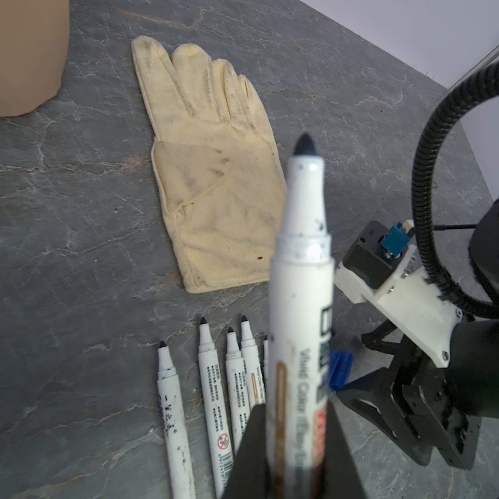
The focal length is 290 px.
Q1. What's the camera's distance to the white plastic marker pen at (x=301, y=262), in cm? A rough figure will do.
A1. Approximately 5 centimeters.

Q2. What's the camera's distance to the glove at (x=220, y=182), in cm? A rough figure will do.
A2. Approximately 28 centimeters.

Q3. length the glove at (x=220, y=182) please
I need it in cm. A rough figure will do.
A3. Approximately 25 centimeters.

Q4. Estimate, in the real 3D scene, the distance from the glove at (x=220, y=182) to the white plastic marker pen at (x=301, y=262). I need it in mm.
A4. Approximately 242 millimeters.

